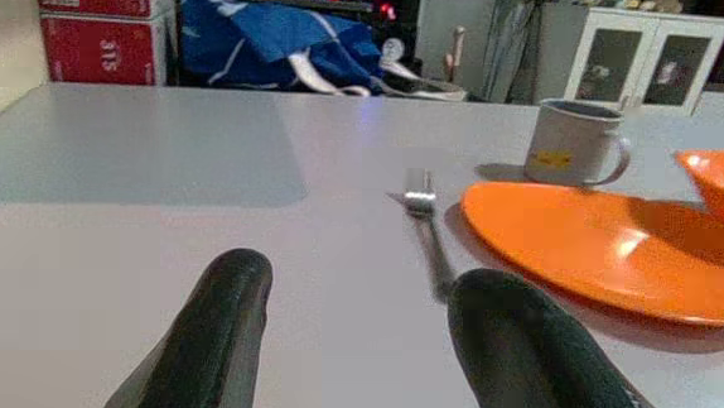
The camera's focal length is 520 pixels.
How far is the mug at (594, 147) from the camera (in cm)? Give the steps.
True size ≈ 9.2 cm
Edges: (532, 137), (628, 153)
Apparent size = √((628 - 532)² + (153 - 137)²) = 97 px
Depth = focal length × true size / apparent size = 520 × 9.2 / 97 = 49.3 cm
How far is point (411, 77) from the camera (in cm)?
99.7
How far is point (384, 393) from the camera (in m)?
0.25
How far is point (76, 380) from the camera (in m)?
0.24
